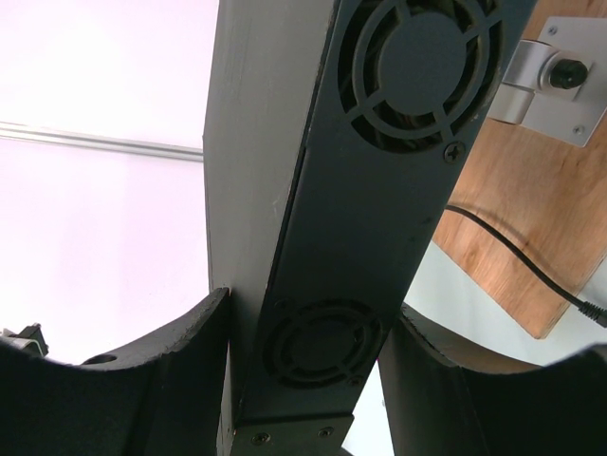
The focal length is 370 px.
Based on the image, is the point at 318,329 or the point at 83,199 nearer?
the point at 318,329

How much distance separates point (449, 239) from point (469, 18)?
0.42 m

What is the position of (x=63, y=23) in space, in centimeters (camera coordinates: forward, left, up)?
(78.3, 52.3, 44.2)

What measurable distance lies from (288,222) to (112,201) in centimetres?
99.2

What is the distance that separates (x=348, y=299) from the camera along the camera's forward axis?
0.325ft

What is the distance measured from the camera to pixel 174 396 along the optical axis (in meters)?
0.08

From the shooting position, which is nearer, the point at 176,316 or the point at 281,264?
the point at 281,264

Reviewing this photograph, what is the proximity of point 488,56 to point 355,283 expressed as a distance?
5.9 centimetres

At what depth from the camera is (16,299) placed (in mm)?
835

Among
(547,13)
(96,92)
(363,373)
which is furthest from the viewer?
(96,92)

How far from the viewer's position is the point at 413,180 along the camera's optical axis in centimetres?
8.5

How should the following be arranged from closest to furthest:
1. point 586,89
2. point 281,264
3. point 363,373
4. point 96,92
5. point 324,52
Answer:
point 324,52, point 281,264, point 363,373, point 586,89, point 96,92

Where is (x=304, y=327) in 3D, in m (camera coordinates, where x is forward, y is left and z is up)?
(0.100, 0.001, -0.026)

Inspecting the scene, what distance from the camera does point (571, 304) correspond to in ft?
1.08

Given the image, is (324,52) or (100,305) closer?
(324,52)

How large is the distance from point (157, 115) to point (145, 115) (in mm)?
29

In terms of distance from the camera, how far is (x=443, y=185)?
88mm

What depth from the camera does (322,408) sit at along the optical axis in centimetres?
12.1

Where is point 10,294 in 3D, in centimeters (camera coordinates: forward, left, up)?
(83.3, 67.5, -14.4)

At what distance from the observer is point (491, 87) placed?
0.08 meters

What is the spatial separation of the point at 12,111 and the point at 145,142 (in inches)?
11.40

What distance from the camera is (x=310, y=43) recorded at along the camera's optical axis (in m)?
0.07

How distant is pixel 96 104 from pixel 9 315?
20.67 inches
